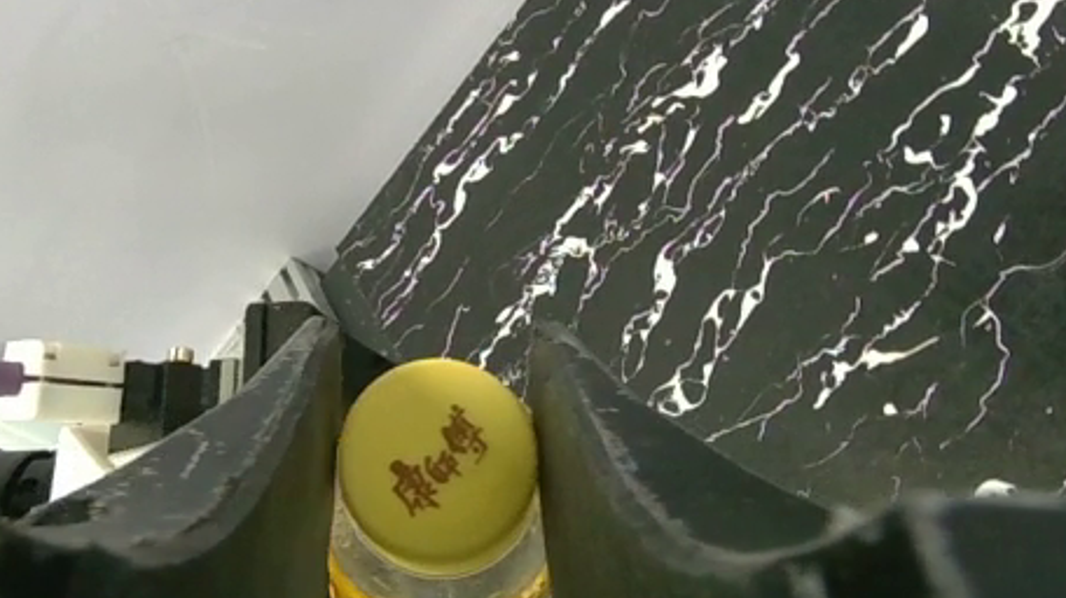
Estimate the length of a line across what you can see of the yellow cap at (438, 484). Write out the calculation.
Real size ~ 3.0 cm
Edge pixels: (438, 360), (438, 573)
Apparent size = 573 - 360 = 213 px
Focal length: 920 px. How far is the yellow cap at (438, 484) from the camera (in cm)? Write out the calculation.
Depth = focal length * real size / apparent size = 920 * 3.0 / 213 = 13.0 cm
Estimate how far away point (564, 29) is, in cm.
72.7
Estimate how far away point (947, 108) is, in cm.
46.1
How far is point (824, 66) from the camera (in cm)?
53.0
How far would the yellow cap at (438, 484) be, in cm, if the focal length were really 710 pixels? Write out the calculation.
Depth = focal length * real size / apparent size = 710 * 3.0 / 213 = 10.0 cm
